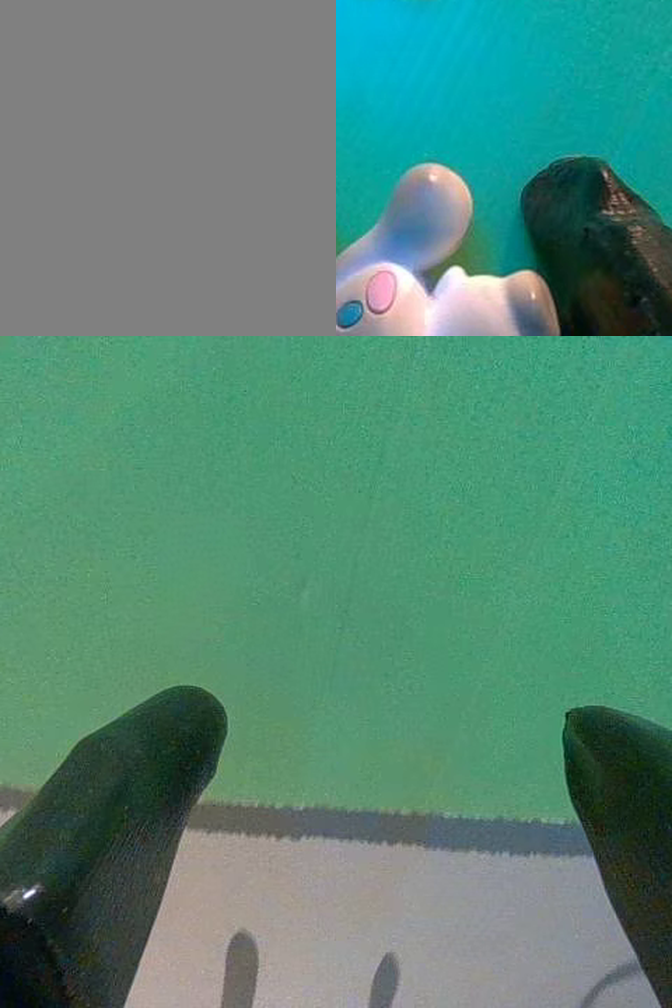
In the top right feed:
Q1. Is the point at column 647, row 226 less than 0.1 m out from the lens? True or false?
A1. true

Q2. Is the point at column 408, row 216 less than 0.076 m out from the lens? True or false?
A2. false

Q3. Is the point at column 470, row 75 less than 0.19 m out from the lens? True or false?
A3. true

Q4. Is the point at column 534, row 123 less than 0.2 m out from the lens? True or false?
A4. true

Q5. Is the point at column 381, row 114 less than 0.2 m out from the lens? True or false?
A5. true

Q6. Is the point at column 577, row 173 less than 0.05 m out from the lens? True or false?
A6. false

